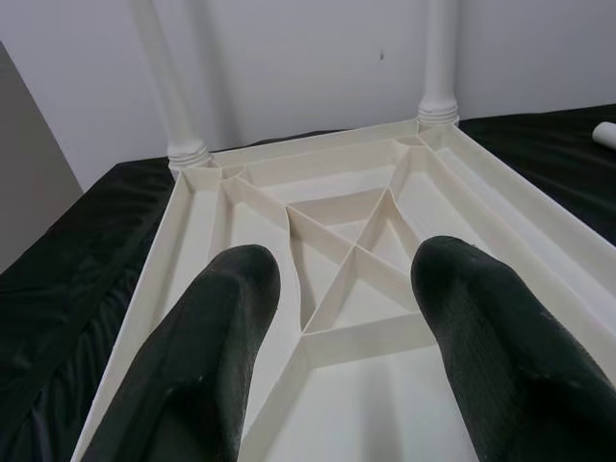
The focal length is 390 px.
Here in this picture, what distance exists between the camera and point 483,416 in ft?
0.22

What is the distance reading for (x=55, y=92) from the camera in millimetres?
534

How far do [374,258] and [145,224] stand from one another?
0.25 m

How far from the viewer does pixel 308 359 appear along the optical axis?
244mm

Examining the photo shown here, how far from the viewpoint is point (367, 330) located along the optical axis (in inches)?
9.55

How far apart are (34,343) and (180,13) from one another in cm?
40.7

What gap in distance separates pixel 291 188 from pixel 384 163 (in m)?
0.11

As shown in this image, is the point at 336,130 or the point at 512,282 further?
the point at 336,130

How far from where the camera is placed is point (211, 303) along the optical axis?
68 millimetres

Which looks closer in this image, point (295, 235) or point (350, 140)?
point (295, 235)

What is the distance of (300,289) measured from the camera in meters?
0.30

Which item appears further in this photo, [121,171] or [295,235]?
[121,171]

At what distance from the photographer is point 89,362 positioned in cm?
27.8

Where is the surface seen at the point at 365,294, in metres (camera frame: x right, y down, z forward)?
(0.040, 0.048, 0.290)

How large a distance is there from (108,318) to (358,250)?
8.18 inches

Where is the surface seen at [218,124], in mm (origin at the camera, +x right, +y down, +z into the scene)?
(-134, -152, 568)

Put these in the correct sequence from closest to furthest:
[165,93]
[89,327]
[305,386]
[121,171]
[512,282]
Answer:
[512,282], [305,386], [89,327], [165,93], [121,171]

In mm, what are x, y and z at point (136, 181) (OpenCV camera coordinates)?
(-232, -63, 517)

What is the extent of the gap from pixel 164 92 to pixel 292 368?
322 millimetres

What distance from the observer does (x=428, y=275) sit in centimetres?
9.3

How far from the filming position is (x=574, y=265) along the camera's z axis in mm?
288

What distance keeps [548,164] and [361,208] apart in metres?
0.23

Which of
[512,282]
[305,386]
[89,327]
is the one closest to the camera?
[512,282]
